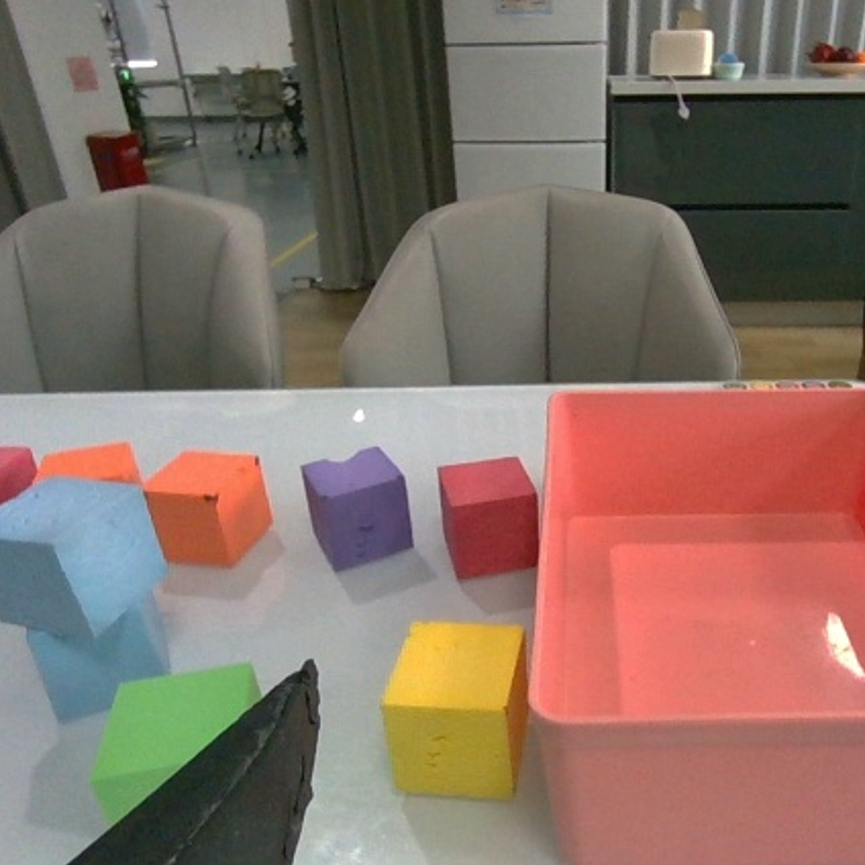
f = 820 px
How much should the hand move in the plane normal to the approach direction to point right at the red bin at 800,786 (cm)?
Right by 9.1cm / down by 19.5cm.

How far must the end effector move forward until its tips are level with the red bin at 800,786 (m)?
0.150m.

